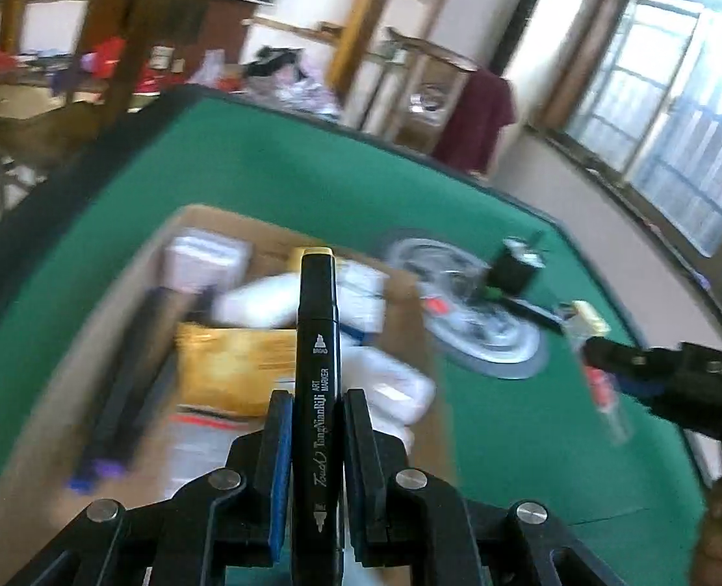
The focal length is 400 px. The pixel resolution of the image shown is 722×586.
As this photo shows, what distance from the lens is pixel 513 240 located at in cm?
47.3

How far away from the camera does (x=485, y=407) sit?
31.5 cm

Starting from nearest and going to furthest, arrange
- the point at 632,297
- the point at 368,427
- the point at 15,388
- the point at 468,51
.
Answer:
1. the point at 368,427
2. the point at 15,388
3. the point at 632,297
4. the point at 468,51

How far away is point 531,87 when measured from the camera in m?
1.831

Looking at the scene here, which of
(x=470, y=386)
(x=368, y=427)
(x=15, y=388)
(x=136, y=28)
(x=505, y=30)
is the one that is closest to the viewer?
(x=368, y=427)

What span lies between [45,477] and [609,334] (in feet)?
2.287

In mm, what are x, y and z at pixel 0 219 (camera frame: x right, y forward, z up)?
(-286, 220, 63)

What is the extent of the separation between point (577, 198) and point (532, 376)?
166.2 cm

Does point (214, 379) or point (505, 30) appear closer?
point (214, 379)

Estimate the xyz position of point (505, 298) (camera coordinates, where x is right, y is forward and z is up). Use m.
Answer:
(0.171, 0.452, -0.005)

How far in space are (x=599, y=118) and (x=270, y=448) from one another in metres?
2.384

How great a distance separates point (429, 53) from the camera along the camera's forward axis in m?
1.202

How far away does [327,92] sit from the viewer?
185.4 cm

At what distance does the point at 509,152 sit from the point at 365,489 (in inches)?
95.77

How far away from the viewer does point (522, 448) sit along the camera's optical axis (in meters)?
0.297

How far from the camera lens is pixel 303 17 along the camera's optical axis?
1818mm

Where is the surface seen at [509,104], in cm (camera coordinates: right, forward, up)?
(54.3, 124.5, 66.7)

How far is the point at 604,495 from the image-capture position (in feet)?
0.952

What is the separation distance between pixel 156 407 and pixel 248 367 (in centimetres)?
5.6

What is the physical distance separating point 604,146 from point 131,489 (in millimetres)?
2284

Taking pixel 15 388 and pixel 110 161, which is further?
pixel 110 161

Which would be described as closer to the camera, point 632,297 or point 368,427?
point 368,427

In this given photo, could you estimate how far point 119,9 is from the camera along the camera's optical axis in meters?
1.528
